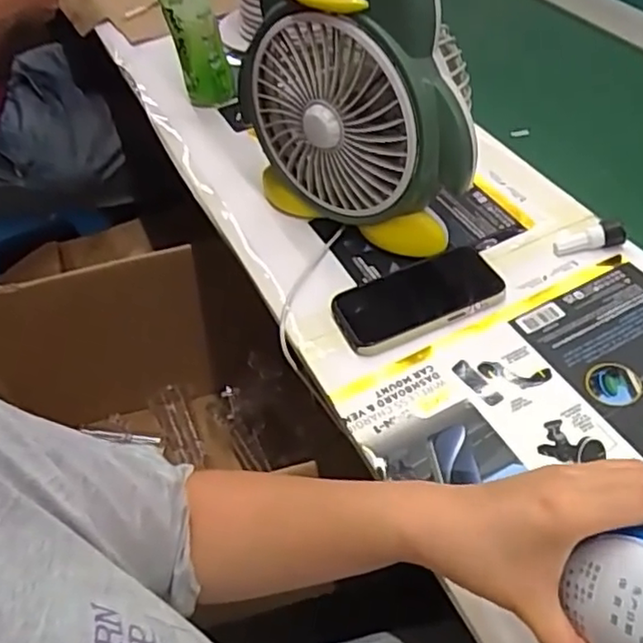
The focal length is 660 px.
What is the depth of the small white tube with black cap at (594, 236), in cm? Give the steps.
Edges: (553, 244), (625, 230)
Actual size ≈ 7.2 cm
Size in the image = √((625 − 553)² + (244 − 230)²) = 73 px
Distance = focal length × actual size / size in the image = 660 × 7.2 / 73 = 65.1 cm
